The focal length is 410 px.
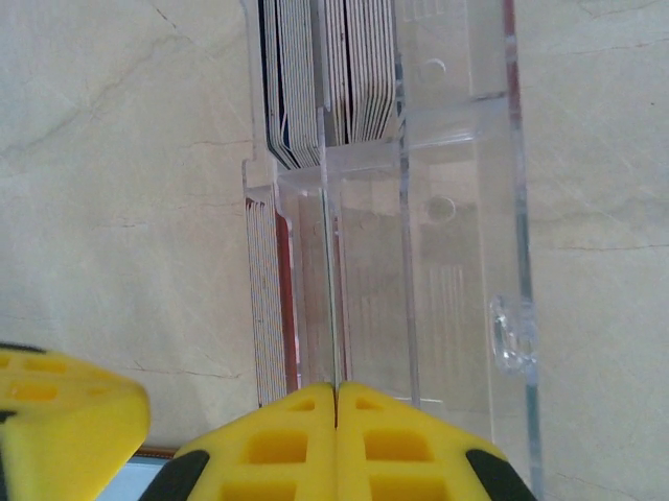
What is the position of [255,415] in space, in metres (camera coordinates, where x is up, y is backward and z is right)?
(-0.030, -0.075, -0.014)

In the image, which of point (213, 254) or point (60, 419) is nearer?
point (60, 419)

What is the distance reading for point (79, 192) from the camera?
0.784 ft

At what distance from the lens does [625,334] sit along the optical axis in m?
0.154

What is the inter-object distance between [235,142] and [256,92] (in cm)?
2.7

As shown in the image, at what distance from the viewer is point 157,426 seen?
22.4cm

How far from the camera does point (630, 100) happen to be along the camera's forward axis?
6.00 inches

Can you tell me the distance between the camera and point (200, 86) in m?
0.212

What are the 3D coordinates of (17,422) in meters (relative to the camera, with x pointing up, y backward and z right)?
(-0.036, -0.085, -0.065)

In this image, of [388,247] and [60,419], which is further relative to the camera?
[388,247]

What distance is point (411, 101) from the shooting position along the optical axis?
0.174 meters

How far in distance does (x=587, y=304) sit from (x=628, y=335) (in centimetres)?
1.8

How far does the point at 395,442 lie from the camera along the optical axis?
0.233 ft

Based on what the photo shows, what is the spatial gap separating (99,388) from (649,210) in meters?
0.193

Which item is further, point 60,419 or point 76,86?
point 76,86

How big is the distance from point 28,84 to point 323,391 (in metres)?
0.281

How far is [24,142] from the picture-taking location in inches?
9.96
